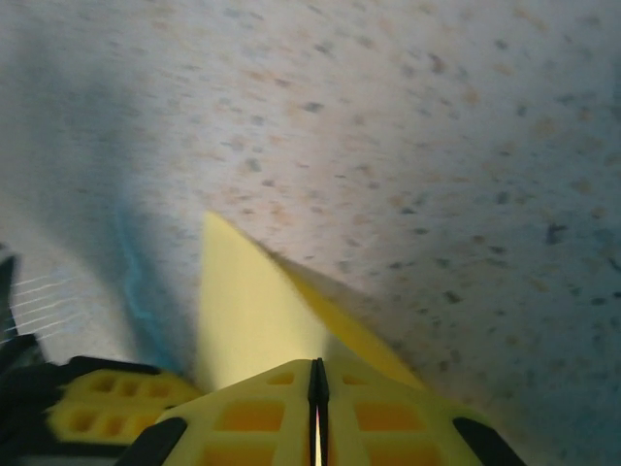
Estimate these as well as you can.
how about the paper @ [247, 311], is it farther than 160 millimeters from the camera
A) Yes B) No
B
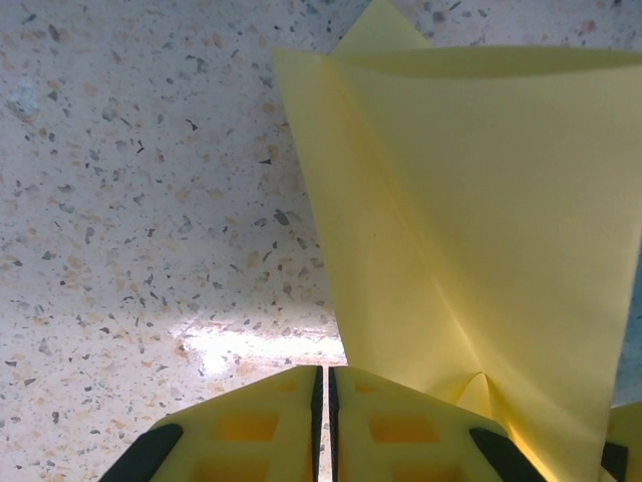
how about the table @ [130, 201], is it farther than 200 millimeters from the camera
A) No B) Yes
A
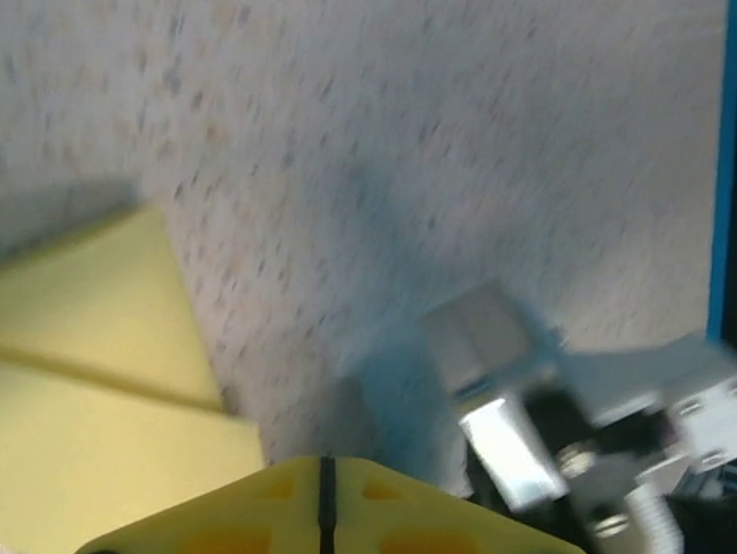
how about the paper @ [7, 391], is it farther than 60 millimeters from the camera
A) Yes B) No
A
